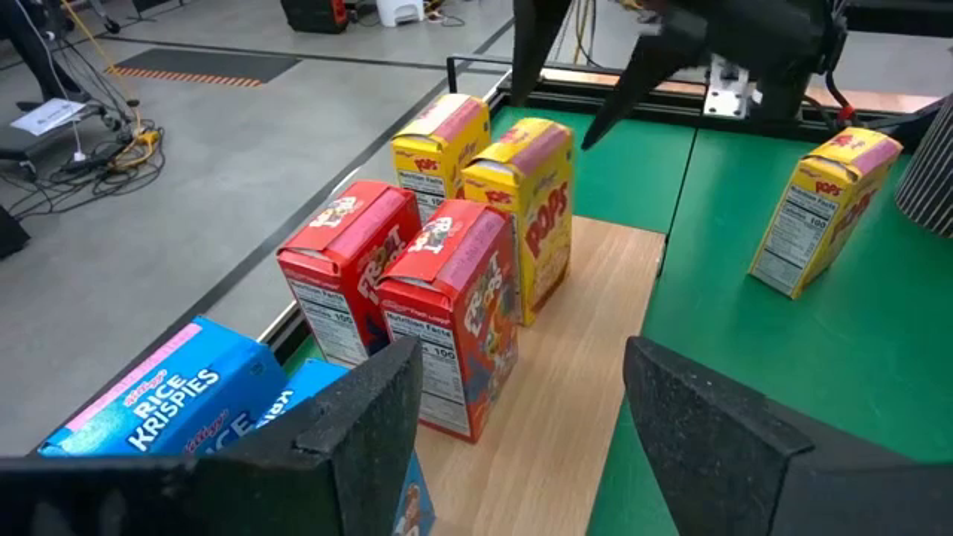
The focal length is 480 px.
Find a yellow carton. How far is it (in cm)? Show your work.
Pixel: (836, 183)
Opposite edges: (772, 287), (866, 130)
Span in pixels = √((866 − 772)² + (287 − 130)²) = 183 px
Physical span ≈ 13.8 cm
Distance = focal length × physical span ÷ span in pixels = 480 × 13.8 ÷ 183 = 36.2 cm
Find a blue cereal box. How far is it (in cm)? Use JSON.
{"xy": [189, 401], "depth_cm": 17.7}
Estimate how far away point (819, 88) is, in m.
0.681
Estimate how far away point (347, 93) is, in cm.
301.5
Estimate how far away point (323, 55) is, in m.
3.529
